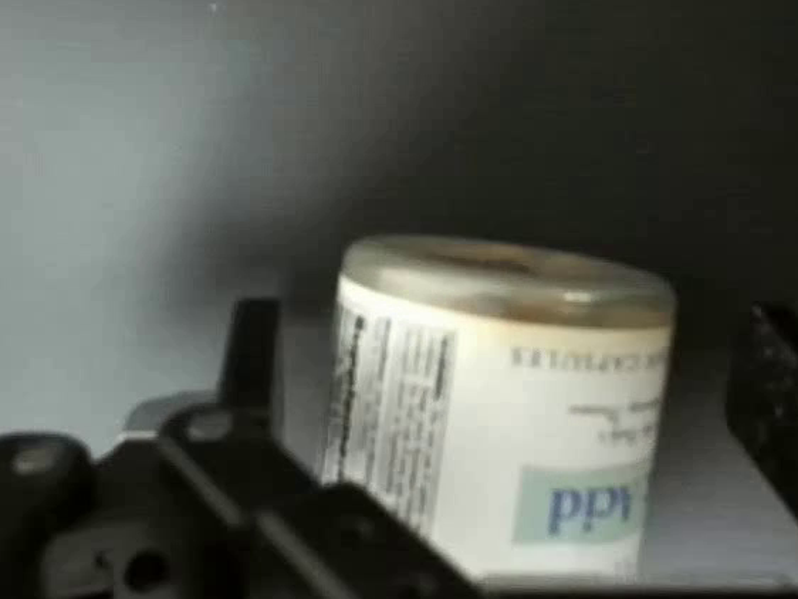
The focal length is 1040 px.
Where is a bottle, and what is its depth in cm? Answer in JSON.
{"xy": [504, 430], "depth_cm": 13.5}
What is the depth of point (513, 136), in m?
0.180
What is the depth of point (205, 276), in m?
0.190
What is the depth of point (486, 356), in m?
0.135
